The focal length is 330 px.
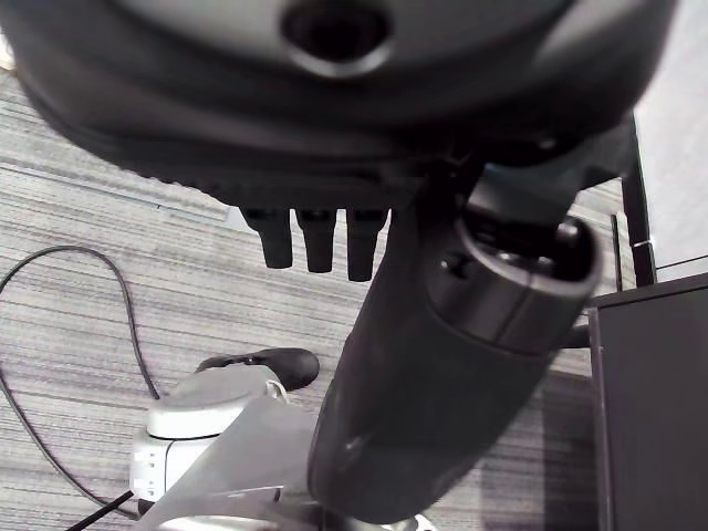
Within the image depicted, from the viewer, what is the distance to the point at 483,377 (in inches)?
2.52

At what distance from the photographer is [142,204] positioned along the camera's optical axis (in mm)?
578

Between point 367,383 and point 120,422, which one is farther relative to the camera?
point 120,422

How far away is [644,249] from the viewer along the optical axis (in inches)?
34.71

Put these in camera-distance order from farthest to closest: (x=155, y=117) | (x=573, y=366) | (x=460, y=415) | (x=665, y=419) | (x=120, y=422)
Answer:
1. (x=573, y=366)
2. (x=120, y=422)
3. (x=665, y=419)
4. (x=460, y=415)
5. (x=155, y=117)

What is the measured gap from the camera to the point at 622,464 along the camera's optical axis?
1.267 feet

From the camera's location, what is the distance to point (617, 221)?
90.8 centimetres

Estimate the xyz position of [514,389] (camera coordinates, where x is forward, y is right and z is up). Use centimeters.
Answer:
(6.4, 3.1, -2.1)

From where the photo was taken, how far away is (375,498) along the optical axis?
9.7 cm

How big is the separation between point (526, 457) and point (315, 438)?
0.729 metres

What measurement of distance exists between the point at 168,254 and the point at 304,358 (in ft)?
0.973

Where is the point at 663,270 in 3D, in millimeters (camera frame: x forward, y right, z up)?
(829, 775, 24)

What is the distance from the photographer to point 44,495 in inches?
18.11

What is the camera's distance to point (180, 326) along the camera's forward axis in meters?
0.553

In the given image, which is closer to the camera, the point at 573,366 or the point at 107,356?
the point at 107,356

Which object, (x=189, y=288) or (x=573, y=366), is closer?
(x=189, y=288)

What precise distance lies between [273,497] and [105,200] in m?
0.633

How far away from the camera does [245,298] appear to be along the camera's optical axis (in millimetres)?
586

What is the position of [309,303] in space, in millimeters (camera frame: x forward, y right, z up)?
(608, -85, -45)

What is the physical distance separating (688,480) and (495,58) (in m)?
0.481

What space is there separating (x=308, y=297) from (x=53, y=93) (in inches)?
22.29

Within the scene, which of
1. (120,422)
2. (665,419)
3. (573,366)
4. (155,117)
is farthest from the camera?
(573,366)

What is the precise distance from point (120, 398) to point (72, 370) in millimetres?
83
